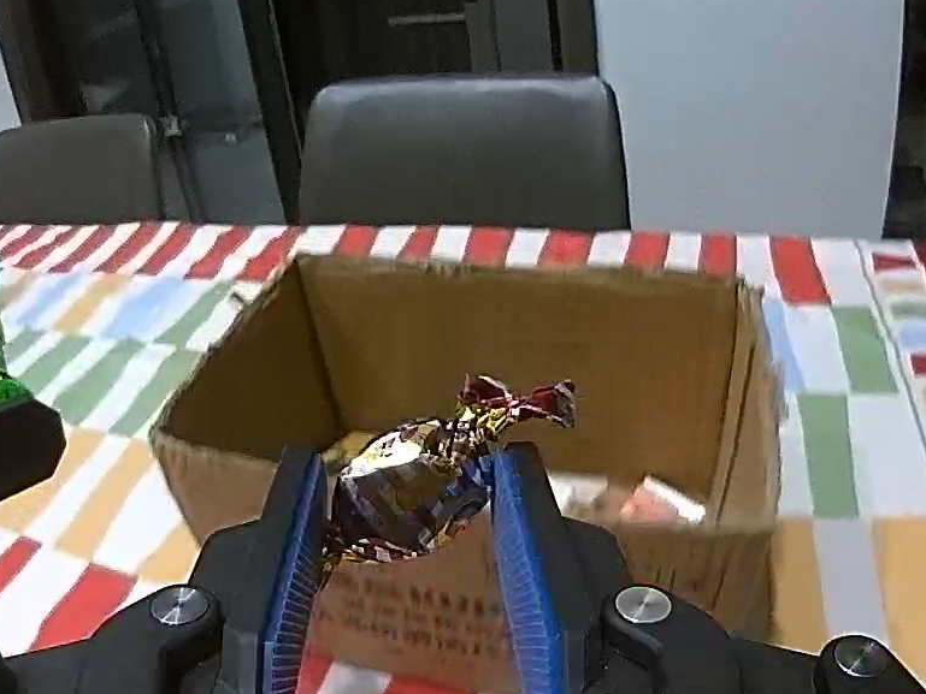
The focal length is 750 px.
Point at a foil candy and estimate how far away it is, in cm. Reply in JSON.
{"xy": [410, 491], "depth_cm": 11.5}
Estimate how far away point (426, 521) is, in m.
0.11
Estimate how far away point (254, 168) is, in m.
1.92
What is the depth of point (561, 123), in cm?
78.0
